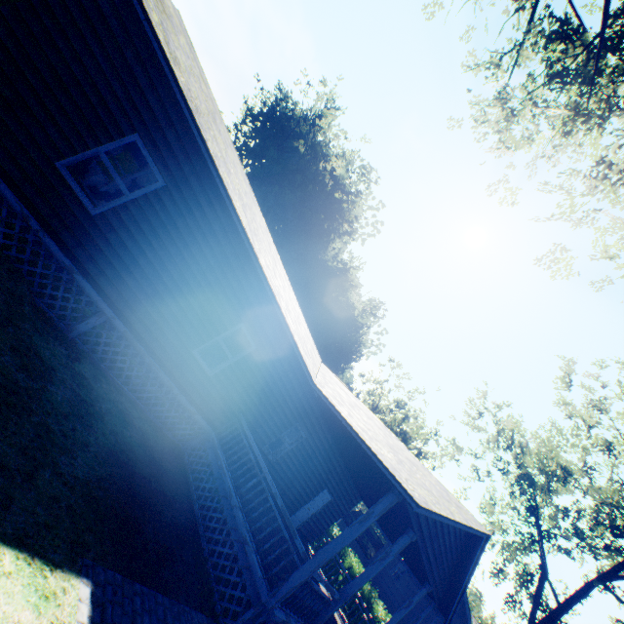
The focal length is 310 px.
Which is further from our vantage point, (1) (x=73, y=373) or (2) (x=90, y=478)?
(1) (x=73, y=373)

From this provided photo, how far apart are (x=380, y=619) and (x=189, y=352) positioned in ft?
79.7

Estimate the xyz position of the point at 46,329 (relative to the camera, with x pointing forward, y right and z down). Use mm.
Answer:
(6414, -5462, 351)

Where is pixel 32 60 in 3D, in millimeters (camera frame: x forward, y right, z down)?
(5223, -4676, -4203)

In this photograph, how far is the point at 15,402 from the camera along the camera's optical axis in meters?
4.51

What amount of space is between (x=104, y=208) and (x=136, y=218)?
0.58 m

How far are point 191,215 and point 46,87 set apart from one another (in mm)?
3083

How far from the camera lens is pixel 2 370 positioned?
463 cm

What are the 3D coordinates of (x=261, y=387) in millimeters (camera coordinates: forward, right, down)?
(10320, -1661, 2499)

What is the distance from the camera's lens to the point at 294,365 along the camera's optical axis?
10.6 m

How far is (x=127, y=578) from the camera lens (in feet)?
15.1

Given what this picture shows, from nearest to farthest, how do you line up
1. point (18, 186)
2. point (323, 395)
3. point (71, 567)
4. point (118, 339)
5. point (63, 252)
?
point (71, 567) < point (18, 186) < point (63, 252) < point (118, 339) < point (323, 395)

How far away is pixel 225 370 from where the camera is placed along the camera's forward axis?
9391mm

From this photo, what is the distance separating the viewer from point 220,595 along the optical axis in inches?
266

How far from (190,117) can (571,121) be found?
1042 cm

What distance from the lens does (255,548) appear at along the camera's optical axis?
7.08 metres

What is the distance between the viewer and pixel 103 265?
6848 mm

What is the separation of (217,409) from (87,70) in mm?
8592

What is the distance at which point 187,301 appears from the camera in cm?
804

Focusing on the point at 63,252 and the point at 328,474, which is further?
the point at 328,474

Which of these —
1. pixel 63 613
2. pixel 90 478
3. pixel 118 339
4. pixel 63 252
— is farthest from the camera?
pixel 118 339

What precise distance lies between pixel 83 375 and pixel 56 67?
5777 millimetres

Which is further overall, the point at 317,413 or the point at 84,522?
the point at 317,413
